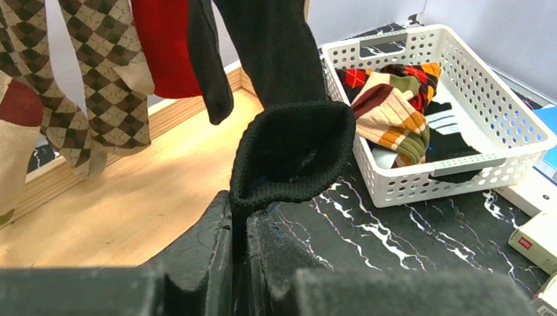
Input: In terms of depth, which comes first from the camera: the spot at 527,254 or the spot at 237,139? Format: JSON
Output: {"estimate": "spot at 527,254"}
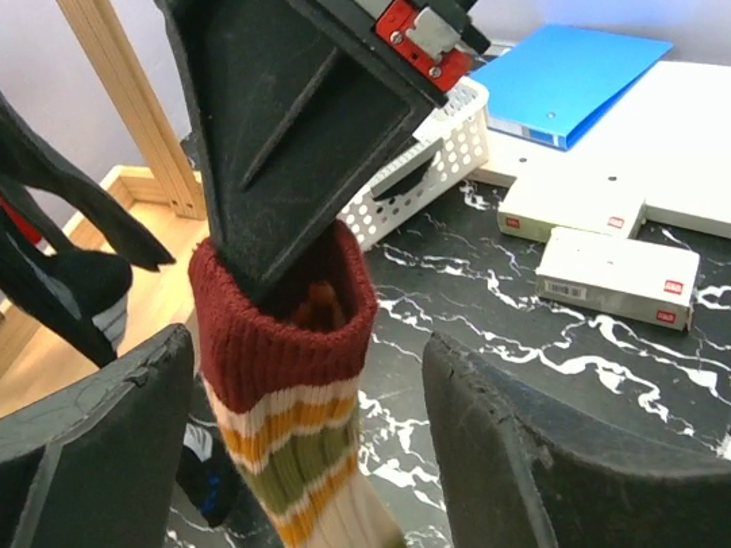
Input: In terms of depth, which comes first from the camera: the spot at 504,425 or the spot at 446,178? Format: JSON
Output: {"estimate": "spot at 504,425"}
